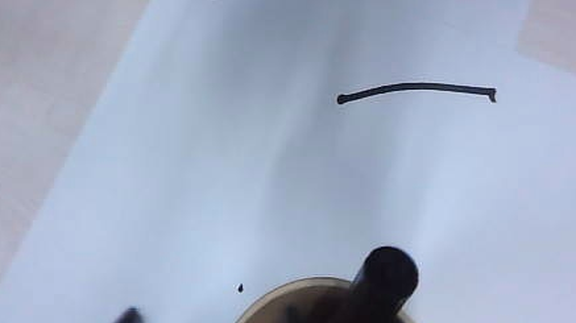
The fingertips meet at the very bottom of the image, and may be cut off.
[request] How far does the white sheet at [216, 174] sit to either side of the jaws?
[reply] left by 1 inch
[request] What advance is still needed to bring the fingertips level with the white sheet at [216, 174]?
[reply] 7 inches
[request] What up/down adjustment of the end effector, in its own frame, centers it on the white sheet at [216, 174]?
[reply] down by 5 inches
